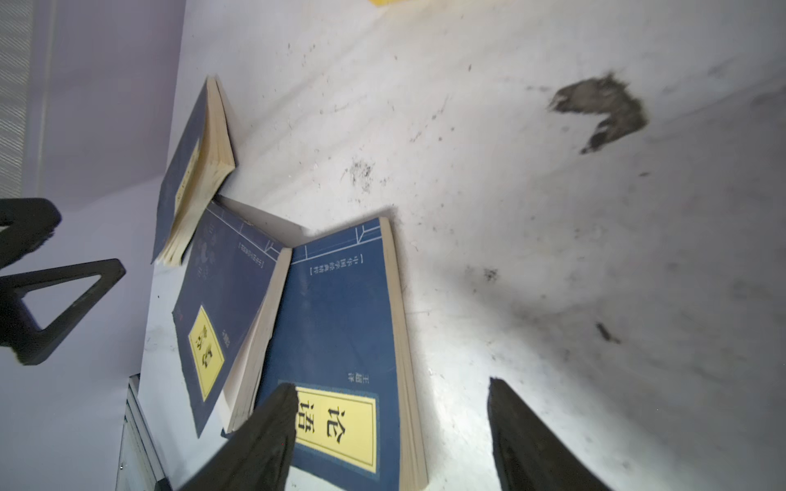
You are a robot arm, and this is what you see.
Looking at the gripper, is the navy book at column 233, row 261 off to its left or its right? Pretty sure it's left.
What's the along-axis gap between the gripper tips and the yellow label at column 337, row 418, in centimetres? 3.6 cm forward.
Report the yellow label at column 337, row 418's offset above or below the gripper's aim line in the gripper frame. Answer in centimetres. It's 6.9 cm down.
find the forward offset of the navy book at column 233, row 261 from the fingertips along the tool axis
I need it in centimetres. 13.7 cm more.
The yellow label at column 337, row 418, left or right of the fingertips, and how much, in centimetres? 2.8 cm left, approximately.
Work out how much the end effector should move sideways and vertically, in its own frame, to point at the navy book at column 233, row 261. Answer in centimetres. Shift 12.7 cm left and 3.3 cm down.
